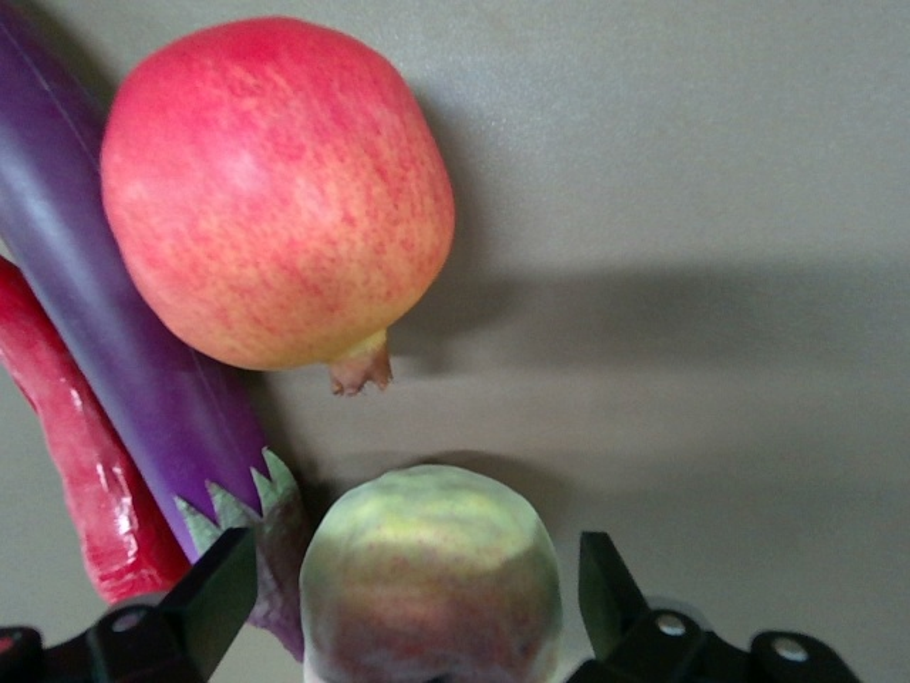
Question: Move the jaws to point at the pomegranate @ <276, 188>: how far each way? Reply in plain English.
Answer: Aligning the claw with the pomegranate @ <276, 188> in the end effector's frame takes 22 mm left and 94 mm up.

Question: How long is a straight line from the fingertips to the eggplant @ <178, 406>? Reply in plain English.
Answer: The Euclidean distance from the gripper fingertips to the eggplant @ <178, 406> is 81 mm.

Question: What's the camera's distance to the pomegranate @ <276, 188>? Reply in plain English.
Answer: The distance between the camera and the pomegranate @ <276, 188> comes out to 97 mm.

